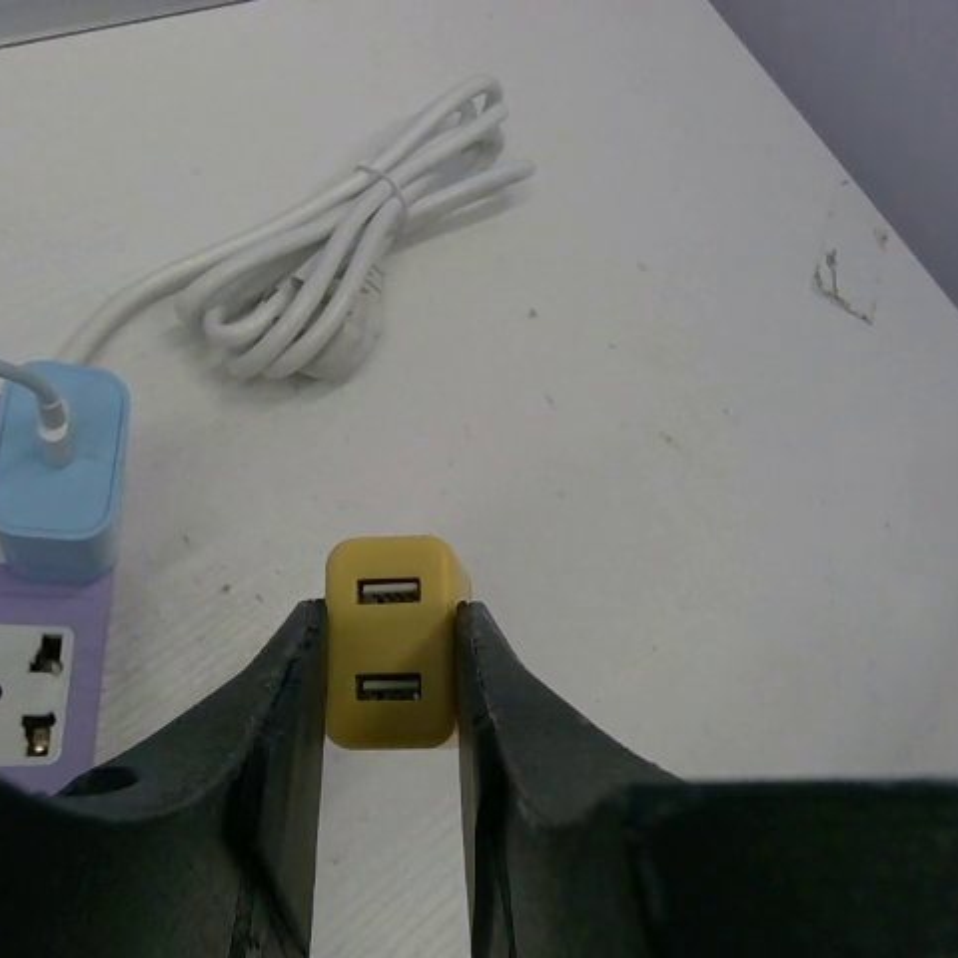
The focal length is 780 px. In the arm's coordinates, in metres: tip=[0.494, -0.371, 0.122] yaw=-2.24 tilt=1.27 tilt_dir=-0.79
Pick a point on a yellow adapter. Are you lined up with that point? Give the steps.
Yellow adapter: at (396, 589)
Going straight down, the gripper lands at: (399, 613)
Gap right in the image: about -0.002 m
Gap up in the image: about 0.004 m
Image right, in the arm's axes = (cos(yaw), sin(yaw)) = (cos(-2.24), sin(-2.24)) = (-0.620, -0.784)
Image up, in the arm's axes = (-sin(yaw), cos(yaw)) = (0.784, -0.620)
Move = gap right * image right + gap up * image up = -0.002 * (-0.620, -0.784) + 0.004 * (0.784, -0.620) = (0.004, -0.001) m
New position = tip + move = (0.494, -0.371) + (0.004, -0.001) = (0.498, -0.372) m
Length of the move = sqrt(0.004^2 + (-0.001)^2) = 0.004 m
Lined up (within 0.02 m)? 0.004 < 0.02, so yes
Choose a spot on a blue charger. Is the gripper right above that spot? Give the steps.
Blue charger: at (54, 517)
Going straight down, the gripper lands at: (399, 613)
Gap right in the image: about -0.066 m
Gap up in the image: about 0.024 m
Image right, in the arm's axes = (cos(yaw), sin(yaw)) = (cos(-2.24), sin(-2.24)) = (-0.620, -0.784)
Image up, in the arm's axes = (-sin(yaw), cos(yaw)) = (0.784, -0.620)
Move = gap right * image right + gap up * image up = -0.066 * (-0.620, -0.784) + 0.024 * (0.784, -0.620) = (0.060, 0.037) m
New position = tip + move = (0.494, -0.371) + (0.060, 0.037) = (0.554, -0.334) m
Length of the move = sqrt(0.060^2 + 0.037^2) = 0.070 m
Lined up (within 0.02 m)? 0.070 >= 0.02, so no
